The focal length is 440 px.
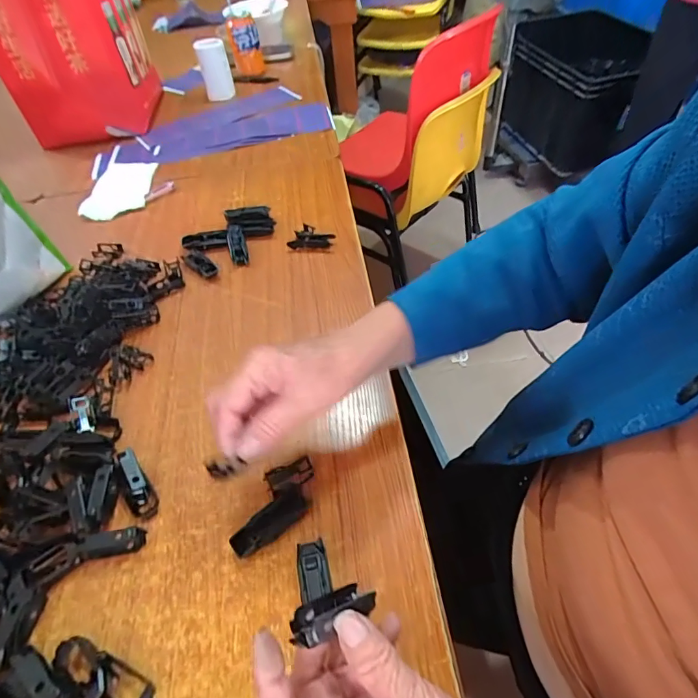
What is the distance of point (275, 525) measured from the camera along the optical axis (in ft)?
1.152

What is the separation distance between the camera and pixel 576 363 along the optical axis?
31.4 centimetres

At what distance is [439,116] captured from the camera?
83.6 centimetres

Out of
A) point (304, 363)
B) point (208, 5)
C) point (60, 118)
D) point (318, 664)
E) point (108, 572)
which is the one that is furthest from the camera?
point (208, 5)

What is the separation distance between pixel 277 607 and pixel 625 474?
0.822 feet

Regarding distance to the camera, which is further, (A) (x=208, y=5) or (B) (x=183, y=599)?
(A) (x=208, y=5)

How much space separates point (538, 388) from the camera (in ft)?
1.207

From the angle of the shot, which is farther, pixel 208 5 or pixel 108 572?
pixel 208 5

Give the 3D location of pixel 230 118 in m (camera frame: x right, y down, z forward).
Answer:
(-0.228, -0.444, 0.856)

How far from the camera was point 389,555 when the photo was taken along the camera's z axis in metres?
0.335

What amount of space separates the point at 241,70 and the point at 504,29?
74.8 centimetres

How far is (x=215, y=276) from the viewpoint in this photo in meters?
0.566

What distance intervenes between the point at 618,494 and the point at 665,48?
1.256 meters

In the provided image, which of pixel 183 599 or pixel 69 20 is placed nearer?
pixel 183 599

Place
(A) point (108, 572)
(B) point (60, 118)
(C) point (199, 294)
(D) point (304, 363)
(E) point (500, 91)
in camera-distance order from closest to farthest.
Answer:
1. (D) point (304, 363)
2. (A) point (108, 572)
3. (C) point (199, 294)
4. (B) point (60, 118)
5. (E) point (500, 91)

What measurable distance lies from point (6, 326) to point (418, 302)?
1.568 feet

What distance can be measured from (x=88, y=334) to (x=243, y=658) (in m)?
0.351

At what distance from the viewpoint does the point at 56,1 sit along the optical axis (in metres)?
0.716

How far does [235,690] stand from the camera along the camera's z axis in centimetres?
29.4

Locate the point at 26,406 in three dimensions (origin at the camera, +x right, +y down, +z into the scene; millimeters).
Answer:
(-318, 56, 441)

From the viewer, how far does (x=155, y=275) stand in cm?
57.6

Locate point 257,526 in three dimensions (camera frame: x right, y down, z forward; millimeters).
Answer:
(-71, 139, 349)

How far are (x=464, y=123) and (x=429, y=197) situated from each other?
0.170m
